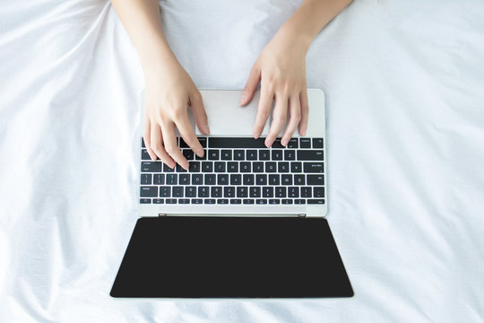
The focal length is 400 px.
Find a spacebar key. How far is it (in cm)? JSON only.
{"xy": [236, 143], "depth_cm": 62.0}
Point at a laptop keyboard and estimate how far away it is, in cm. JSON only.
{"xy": [238, 173], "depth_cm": 61.4}
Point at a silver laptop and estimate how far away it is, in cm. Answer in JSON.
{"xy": [235, 213], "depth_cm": 60.5}
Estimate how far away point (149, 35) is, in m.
0.631
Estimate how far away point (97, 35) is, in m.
0.679
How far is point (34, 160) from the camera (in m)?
0.628
